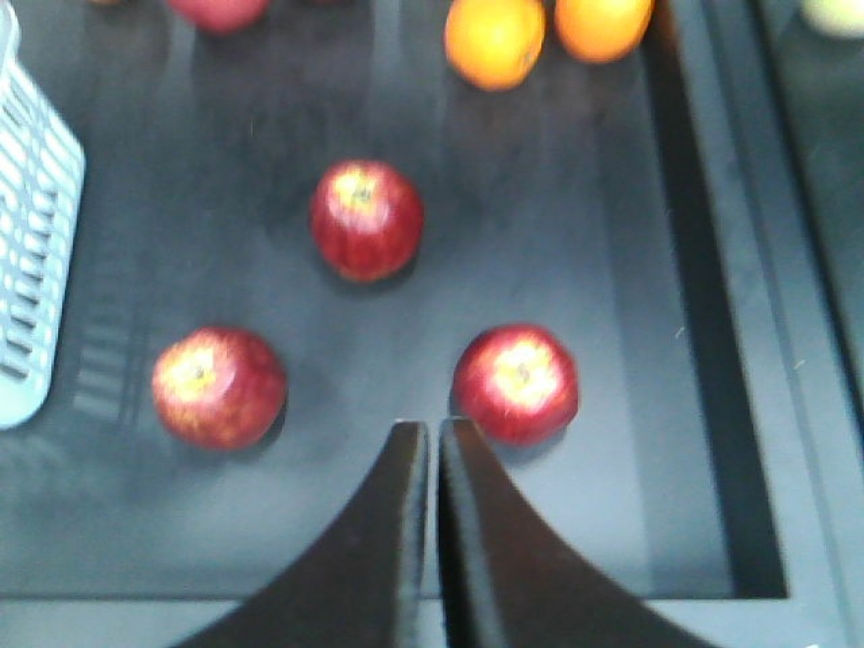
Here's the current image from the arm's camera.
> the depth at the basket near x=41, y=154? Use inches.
In this image, the depth of the basket near x=41, y=154 is roughly 17.4 inches.
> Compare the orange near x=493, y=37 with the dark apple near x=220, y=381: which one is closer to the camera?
Looking at the orange near x=493, y=37 and the dark apple near x=220, y=381, the camera sits closer to the dark apple.
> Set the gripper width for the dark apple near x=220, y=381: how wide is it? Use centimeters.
To fit around the dark apple near x=220, y=381, the fingers should spread 7.6 centimeters.
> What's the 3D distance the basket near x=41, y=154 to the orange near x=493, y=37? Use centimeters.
The straight-line distance between the basket near x=41, y=154 and the orange near x=493, y=37 is 31.6 centimeters.
